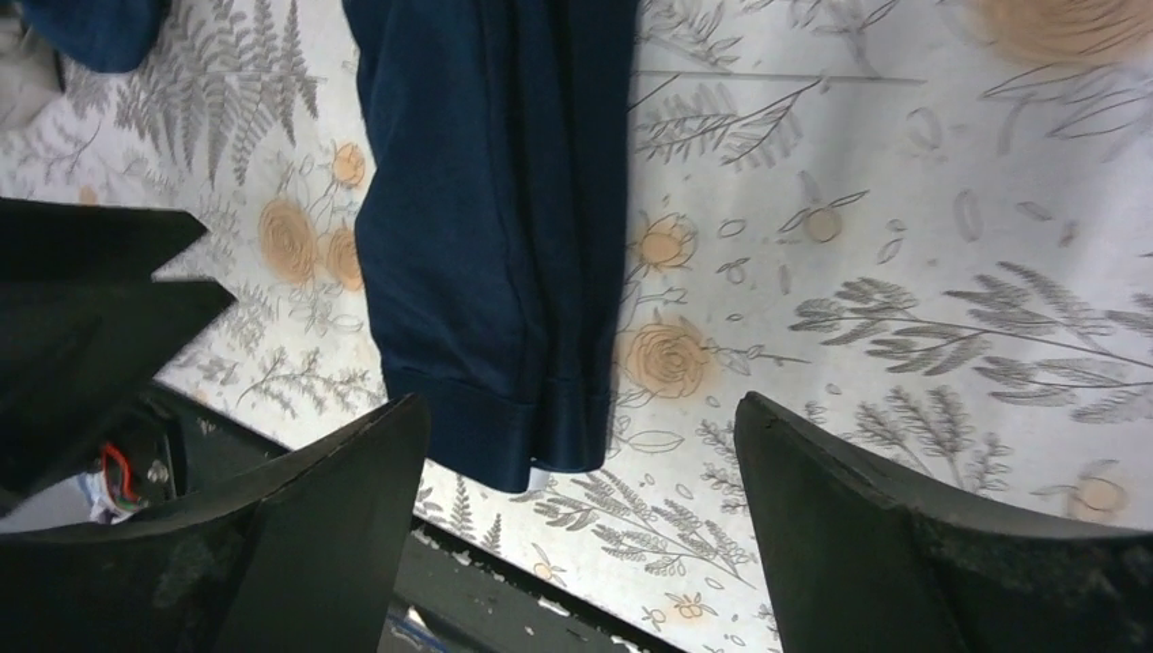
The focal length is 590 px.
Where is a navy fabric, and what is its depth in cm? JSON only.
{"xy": [494, 75], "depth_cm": 16.1}
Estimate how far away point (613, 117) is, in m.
0.174
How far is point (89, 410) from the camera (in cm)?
17.7
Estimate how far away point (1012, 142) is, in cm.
14.1
